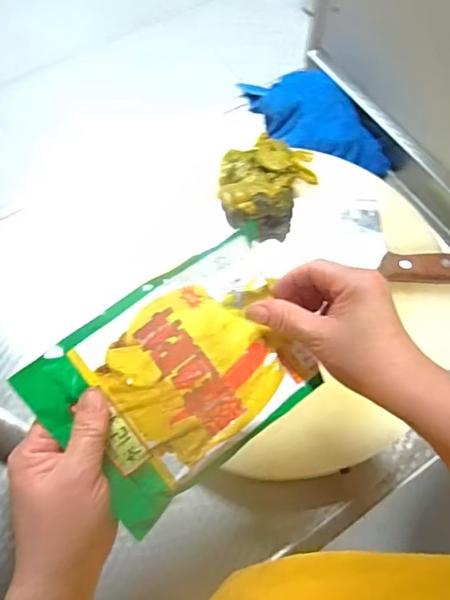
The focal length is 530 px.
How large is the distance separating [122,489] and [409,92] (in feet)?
1.791

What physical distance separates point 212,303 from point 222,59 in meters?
2.084

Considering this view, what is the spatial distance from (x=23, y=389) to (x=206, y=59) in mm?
2142

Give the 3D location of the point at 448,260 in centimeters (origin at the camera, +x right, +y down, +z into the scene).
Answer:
(23.8, -4.2, 55.7)

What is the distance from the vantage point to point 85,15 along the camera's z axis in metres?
2.218

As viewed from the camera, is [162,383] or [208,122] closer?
[162,383]

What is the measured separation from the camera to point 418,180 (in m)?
0.657

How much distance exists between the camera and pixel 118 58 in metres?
2.168

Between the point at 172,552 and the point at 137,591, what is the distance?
5.1 cm

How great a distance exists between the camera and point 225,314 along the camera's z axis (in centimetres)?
38.0

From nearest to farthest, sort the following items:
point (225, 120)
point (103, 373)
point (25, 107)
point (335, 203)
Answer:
point (103, 373) < point (335, 203) < point (25, 107) < point (225, 120)

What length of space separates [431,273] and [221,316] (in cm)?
28.2

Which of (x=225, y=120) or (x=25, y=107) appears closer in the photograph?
(x=25, y=107)

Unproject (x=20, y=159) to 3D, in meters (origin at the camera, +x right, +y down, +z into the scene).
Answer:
(-0.831, -0.573, 2.174)

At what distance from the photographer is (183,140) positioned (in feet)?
7.704

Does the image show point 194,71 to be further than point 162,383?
Yes

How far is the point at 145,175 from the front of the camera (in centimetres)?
240.5

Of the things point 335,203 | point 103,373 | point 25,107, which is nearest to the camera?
point 103,373

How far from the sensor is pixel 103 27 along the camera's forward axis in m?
2.237

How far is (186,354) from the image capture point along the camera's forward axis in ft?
1.228

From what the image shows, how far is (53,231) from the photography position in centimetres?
75.2

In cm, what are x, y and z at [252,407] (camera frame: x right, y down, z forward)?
(2.0, 7.6, 38.2)

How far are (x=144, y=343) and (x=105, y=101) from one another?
6.857ft
